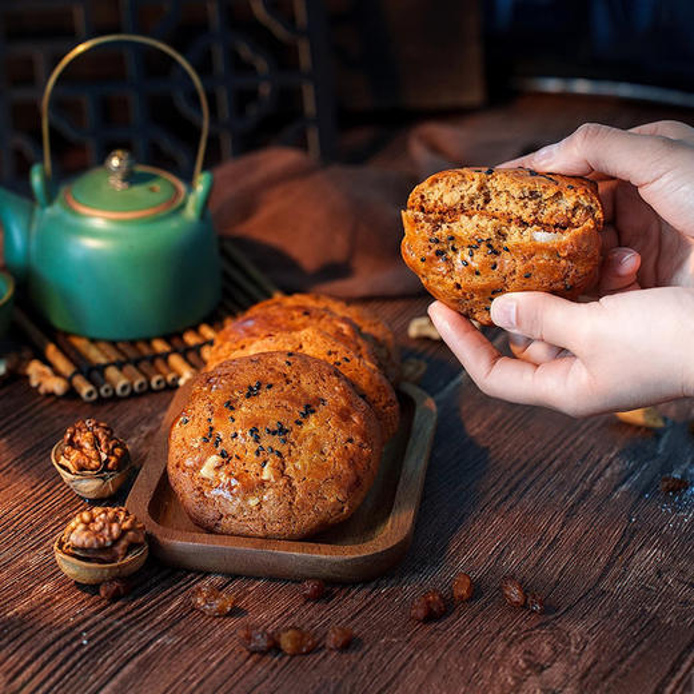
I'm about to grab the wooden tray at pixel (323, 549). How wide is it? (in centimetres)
12.1 cm
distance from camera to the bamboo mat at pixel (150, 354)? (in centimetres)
81.4 cm
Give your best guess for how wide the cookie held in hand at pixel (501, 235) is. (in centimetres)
8.7 cm
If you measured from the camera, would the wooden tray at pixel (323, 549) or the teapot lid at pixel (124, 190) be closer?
The wooden tray
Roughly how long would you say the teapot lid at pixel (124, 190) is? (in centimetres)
6.5 cm
